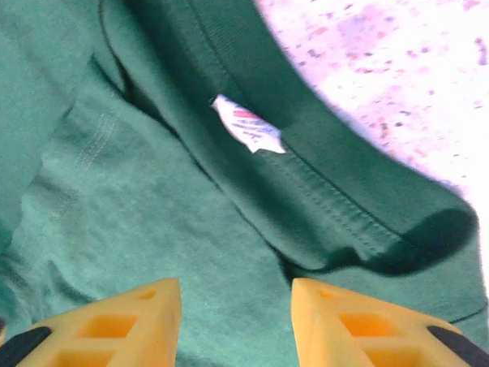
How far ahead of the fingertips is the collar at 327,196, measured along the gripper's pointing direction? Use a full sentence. Along where the gripper points, the separation between its tips and the collar at 327,196 is 0.034 m.
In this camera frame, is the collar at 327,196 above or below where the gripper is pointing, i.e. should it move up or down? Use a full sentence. In the camera picture, the jaws need to travel toward the collar at 327,196 by going up.
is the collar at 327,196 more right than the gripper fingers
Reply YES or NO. YES
